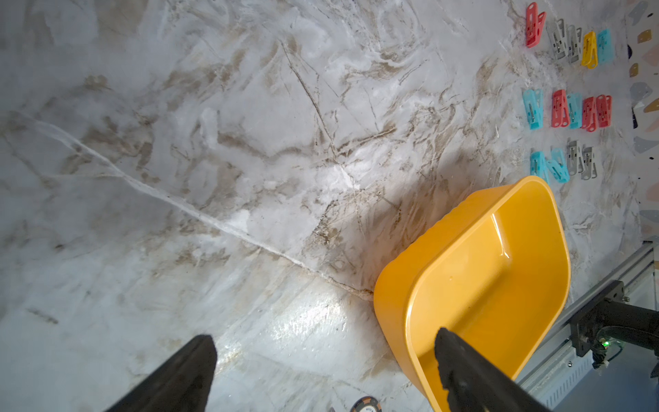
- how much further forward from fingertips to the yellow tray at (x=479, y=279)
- 17.7 cm
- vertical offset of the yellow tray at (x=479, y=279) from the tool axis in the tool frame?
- down: 12.6 cm
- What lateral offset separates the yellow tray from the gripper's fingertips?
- right: 20.6 cm
